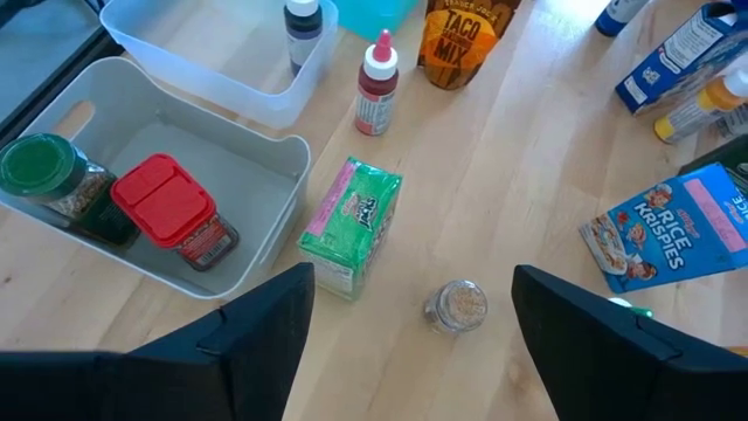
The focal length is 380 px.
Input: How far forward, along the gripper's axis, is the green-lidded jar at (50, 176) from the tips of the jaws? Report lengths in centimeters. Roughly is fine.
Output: 13 centimeters.
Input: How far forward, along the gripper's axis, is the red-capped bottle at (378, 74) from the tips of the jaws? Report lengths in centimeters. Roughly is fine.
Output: 24 centimeters.
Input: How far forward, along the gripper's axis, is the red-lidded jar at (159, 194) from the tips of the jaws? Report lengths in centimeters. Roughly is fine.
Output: 15 centimeters.
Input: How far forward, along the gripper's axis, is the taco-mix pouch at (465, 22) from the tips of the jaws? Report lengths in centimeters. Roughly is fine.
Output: 30 centimeters.
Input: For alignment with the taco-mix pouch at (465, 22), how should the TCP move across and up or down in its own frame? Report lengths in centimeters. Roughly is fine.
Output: It's 7 centimeters right and 10 centimeters up.
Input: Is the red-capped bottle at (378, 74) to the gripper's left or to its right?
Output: Left.
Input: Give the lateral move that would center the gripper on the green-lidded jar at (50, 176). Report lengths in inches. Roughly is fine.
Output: 8 inches left.
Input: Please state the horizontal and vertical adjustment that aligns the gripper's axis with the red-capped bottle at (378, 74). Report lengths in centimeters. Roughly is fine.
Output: 1 centimeter left; 6 centimeters up.
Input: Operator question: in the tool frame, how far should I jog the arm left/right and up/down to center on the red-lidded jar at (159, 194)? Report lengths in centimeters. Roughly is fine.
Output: It's 16 centimeters left and 2 centimeters down.
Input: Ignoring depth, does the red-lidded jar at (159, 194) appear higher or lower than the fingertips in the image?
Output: In the image, the red-lidded jar at (159, 194) appears higher than the fingertips.
